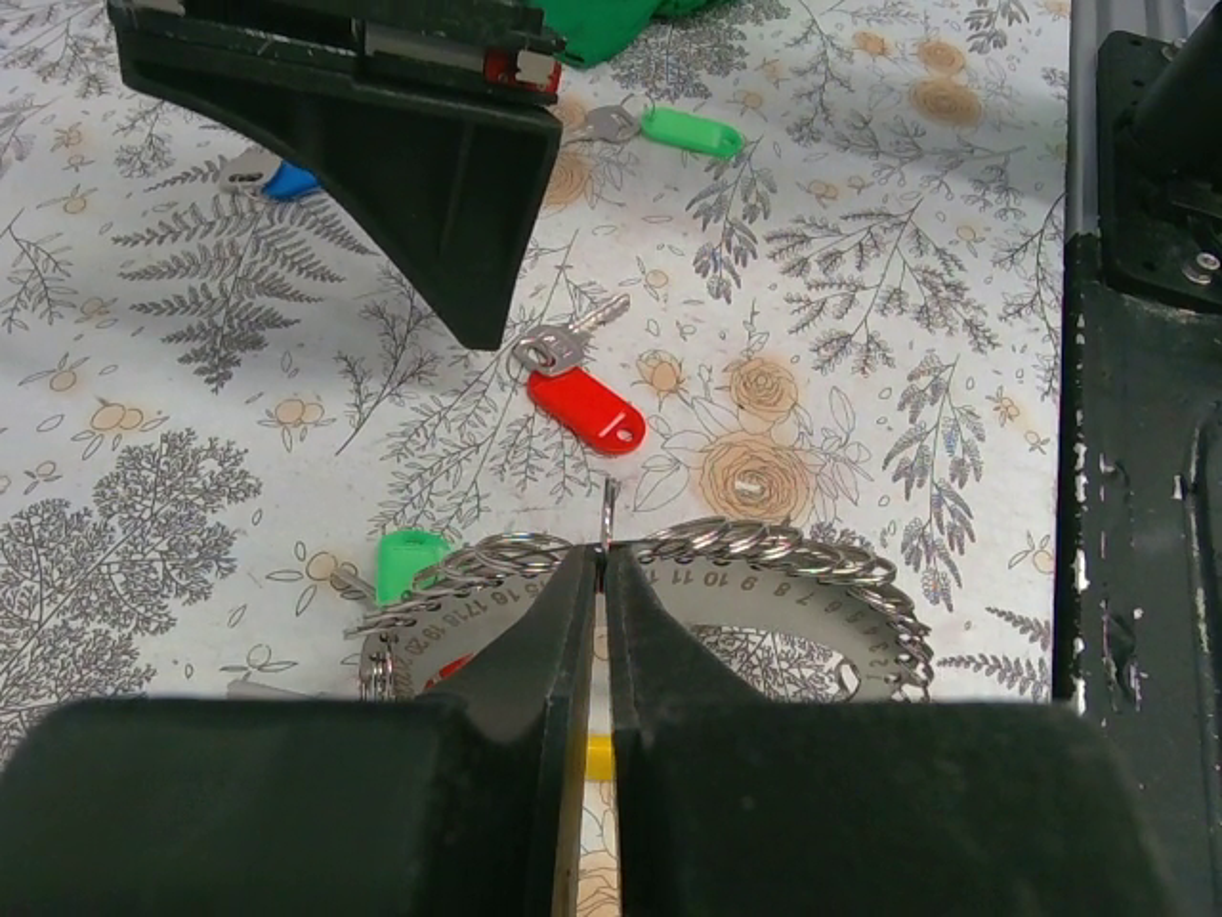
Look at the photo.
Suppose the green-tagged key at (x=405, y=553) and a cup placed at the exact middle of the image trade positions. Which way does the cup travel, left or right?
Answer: Left
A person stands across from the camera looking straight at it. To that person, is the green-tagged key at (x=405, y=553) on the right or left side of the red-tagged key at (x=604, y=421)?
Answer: Right
